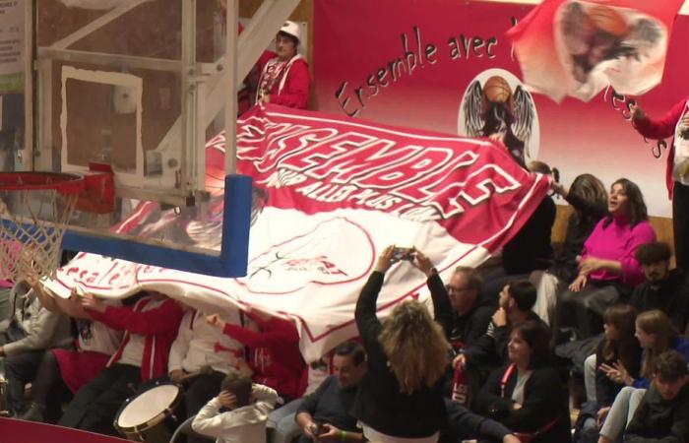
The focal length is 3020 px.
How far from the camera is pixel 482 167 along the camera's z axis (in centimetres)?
1897

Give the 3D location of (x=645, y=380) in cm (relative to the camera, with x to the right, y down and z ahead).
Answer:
(159, 84, 1592)

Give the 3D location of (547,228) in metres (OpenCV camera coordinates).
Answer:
(1.27, 0.05, 18.92)

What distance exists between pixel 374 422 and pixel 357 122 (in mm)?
5475

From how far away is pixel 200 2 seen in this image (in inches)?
503

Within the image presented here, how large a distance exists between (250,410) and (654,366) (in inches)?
106

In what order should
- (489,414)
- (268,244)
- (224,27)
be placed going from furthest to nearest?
1. (268,244)
2. (489,414)
3. (224,27)

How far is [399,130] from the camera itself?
20328 mm

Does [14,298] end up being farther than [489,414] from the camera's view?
Yes

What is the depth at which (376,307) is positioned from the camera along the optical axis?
17.1 m

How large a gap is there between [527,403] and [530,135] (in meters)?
4.86

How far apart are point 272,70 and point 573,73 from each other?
14.4ft

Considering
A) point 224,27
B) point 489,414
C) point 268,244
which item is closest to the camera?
point 224,27

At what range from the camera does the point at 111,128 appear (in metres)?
13.4

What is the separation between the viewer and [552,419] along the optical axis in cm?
1590

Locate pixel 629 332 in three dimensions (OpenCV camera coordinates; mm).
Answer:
(1528, 594, 16187)

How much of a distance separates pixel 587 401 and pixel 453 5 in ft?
15.4

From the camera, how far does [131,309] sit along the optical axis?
19.2 meters

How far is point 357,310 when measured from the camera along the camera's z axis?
16.2 metres

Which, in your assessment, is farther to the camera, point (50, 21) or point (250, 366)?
point (250, 366)

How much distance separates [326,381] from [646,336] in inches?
91.2

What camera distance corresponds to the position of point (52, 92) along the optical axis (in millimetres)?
13836

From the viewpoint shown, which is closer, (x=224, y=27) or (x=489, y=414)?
(x=224, y=27)
